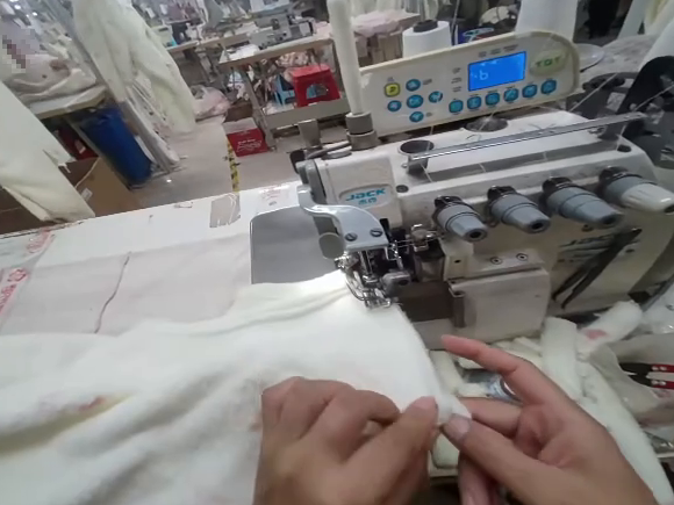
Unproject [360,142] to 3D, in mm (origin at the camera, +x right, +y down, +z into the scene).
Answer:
(15, -97, 235)

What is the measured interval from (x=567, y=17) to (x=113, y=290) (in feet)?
2.369

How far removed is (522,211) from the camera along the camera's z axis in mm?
227

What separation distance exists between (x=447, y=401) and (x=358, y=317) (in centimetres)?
8.1

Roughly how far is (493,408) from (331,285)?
0.435 ft

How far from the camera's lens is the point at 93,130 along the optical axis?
1957 millimetres

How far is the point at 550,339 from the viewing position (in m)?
0.341

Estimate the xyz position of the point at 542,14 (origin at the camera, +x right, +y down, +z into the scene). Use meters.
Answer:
(0.228, -0.354, 0.397)

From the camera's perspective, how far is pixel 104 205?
1.586 m

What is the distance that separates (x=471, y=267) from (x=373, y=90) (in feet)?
0.610

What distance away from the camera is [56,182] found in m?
0.631

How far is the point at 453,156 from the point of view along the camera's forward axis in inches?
9.67

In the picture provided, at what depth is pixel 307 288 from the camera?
295 millimetres

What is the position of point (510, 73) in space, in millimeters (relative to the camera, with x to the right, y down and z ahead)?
(122, -169, 257)

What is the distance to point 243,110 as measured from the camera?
2327mm

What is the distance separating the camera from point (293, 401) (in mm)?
198
